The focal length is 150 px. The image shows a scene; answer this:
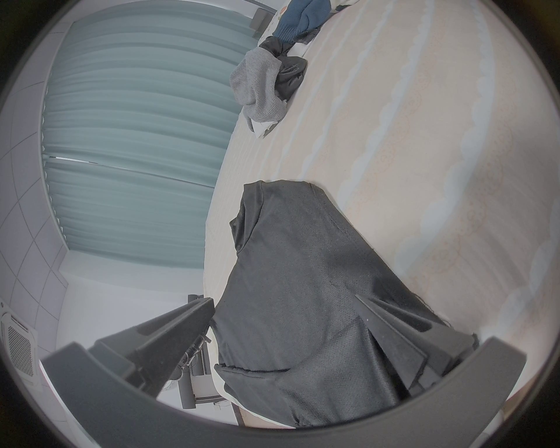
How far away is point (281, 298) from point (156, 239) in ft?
7.67

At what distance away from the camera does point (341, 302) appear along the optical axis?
113mm

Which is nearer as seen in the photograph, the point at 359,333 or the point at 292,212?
the point at 359,333

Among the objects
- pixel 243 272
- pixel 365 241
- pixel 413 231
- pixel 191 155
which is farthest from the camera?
pixel 191 155

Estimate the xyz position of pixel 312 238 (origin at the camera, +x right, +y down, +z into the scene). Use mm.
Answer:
(34, 15, 155)

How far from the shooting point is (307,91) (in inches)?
8.31

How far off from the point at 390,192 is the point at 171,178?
71.67 inches

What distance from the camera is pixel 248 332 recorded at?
25.0cm

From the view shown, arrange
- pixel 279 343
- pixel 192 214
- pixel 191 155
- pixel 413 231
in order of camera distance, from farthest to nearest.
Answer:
pixel 192 214
pixel 191 155
pixel 279 343
pixel 413 231

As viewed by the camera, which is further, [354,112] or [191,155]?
[191,155]

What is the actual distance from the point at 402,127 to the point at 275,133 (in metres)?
0.26

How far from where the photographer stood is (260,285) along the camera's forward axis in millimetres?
234

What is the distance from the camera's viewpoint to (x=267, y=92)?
0.753ft

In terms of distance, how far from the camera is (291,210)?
0.607 ft

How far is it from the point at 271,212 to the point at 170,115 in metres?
1.54

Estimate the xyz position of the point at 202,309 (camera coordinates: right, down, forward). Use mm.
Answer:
(-45, 50, 76)

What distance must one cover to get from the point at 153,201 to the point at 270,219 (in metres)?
1.90

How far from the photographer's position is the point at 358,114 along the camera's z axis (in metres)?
0.12

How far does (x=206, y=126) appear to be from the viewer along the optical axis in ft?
3.83

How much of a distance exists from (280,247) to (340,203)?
0.10m

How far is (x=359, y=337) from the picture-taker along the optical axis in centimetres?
8.6

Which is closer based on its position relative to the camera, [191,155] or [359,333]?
[359,333]

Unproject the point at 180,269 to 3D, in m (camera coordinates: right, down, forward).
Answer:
(-1.685, 0.781, 2.228)
